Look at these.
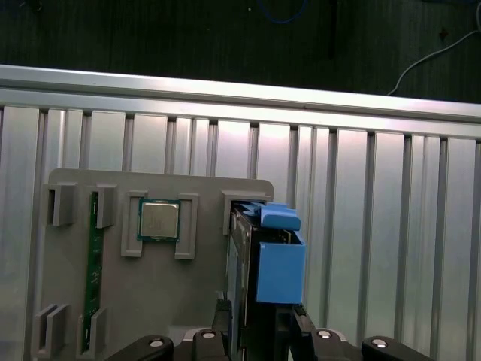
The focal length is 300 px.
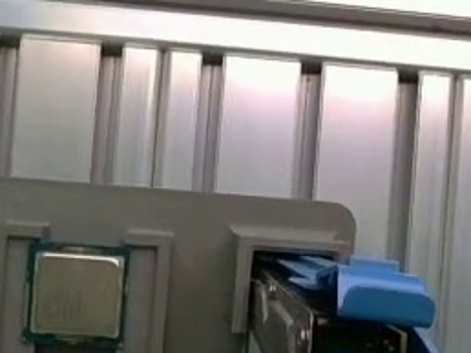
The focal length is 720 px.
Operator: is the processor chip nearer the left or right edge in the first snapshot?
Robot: left
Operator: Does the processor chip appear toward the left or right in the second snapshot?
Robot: left
